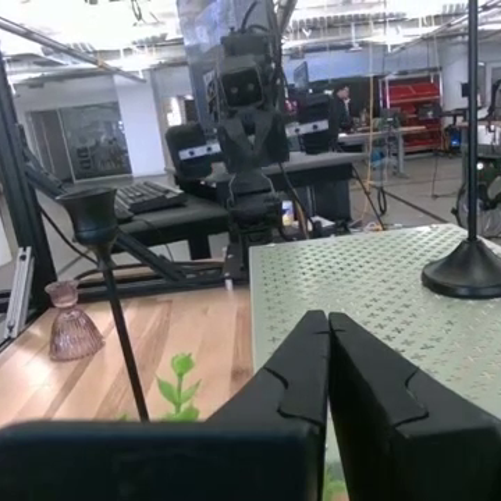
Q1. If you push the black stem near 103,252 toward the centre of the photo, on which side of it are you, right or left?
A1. left

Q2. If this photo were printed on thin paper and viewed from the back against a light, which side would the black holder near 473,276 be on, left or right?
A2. left

